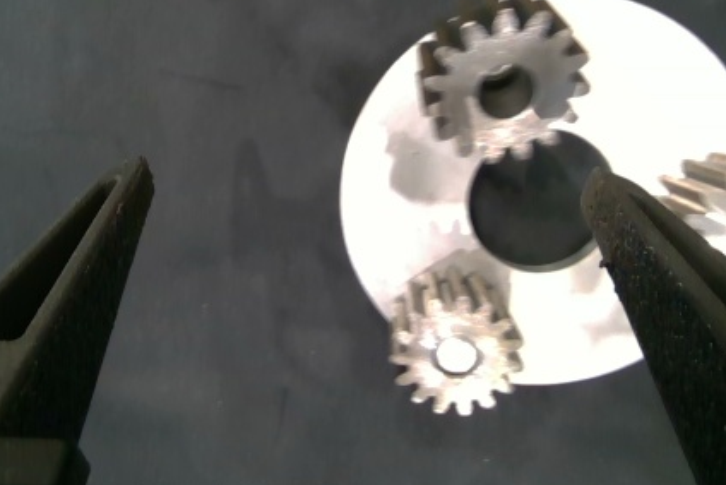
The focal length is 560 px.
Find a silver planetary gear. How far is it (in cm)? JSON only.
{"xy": [514, 53], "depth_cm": 13.6}
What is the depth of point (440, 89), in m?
0.142
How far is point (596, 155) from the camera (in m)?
0.188
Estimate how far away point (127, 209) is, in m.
0.110
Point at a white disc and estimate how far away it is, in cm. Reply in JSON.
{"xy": [661, 110], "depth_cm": 17.6}
